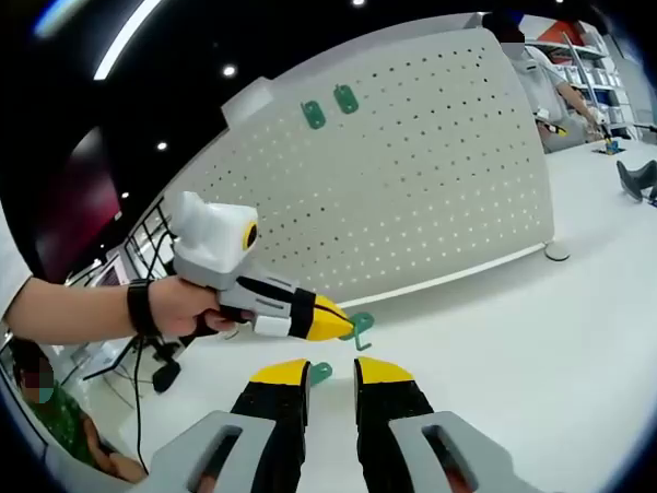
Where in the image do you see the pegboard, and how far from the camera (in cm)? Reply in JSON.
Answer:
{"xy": [437, 189], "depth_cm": 29.4}

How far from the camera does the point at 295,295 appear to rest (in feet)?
0.743

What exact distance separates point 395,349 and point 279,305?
0.539 feet

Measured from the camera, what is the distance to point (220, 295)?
17.7cm

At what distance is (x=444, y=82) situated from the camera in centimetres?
22.8

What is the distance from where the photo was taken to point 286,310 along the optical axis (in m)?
0.197

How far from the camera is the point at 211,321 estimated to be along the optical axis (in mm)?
198

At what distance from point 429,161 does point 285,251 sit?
276 millimetres

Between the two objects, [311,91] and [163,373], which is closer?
[311,91]

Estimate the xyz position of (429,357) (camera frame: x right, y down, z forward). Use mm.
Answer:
(116, 128, 226)

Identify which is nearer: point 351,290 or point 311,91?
point 311,91

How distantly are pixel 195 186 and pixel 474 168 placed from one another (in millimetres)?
495

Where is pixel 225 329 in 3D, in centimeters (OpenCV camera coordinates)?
(-10.5, 8.4, 20.9)

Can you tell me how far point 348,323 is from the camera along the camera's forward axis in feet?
0.728

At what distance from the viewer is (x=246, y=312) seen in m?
0.186

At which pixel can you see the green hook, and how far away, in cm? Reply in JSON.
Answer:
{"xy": [360, 329], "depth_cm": 22.8}

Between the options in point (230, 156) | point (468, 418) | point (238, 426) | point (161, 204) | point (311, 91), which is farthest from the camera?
point (161, 204)

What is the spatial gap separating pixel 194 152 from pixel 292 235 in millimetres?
4365

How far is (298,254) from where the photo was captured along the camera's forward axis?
39.6 cm

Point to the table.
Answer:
(525, 353)
